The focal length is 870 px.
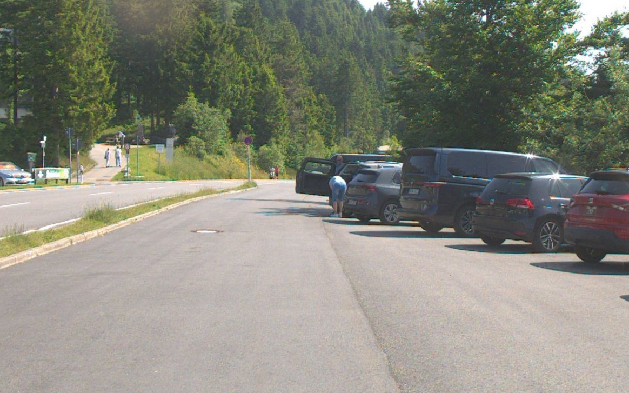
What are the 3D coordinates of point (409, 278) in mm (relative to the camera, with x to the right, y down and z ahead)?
(1265, 1033, 11740)

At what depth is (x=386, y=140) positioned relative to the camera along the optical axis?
75.6 m

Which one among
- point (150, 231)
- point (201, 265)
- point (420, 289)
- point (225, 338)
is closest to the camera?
point (225, 338)

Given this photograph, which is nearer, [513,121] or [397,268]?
[397,268]

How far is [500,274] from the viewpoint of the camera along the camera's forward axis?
40.5 ft

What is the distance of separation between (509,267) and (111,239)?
25.2 ft

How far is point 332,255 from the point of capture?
14.3m

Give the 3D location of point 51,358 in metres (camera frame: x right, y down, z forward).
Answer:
(-2.00, 1.18, 6.66)

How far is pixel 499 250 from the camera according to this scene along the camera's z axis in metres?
16.1

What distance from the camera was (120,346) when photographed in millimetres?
7191

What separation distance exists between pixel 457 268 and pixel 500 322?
4.32 m

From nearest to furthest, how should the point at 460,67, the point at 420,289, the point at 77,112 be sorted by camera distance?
1. the point at 420,289
2. the point at 460,67
3. the point at 77,112

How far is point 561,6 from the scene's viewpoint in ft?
95.8

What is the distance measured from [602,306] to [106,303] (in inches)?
210

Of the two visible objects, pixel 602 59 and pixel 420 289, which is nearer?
pixel 420 289

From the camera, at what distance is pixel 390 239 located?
1785cm

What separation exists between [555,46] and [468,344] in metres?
25.0

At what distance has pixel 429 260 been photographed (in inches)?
551

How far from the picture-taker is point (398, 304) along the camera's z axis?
9329 mm

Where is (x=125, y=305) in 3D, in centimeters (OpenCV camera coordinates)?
(-197, 108, 909)

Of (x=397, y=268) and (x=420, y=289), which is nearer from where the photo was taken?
(x=420, y=289)

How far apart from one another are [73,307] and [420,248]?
8.30m

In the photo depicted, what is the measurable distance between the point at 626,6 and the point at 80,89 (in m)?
46.2
